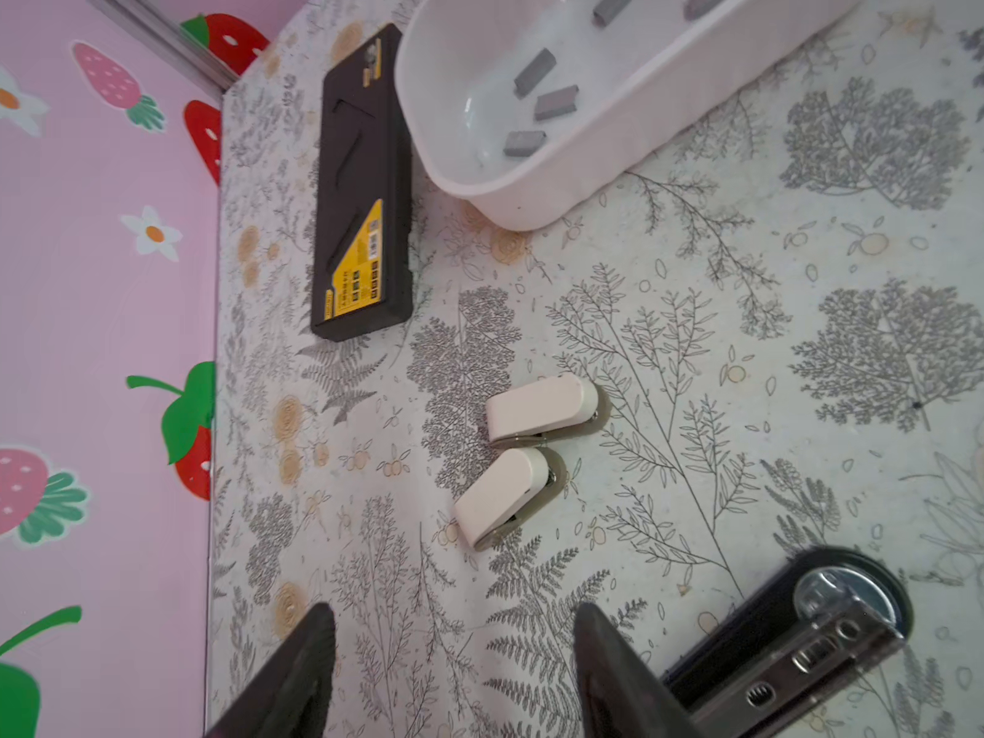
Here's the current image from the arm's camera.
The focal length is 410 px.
The direction the glossy white plastic tub seen at column 656, row 67 must move sideways to be horizontally centred in the image is left.
Best lateral move for the gripper to clear the stapler seen at column 558, row 406: left.
In image terms, the vertical direction the glossy white plastic tub seen at column 656, row 67 must move to reach the stapler seen at column 558, row 406 is down.
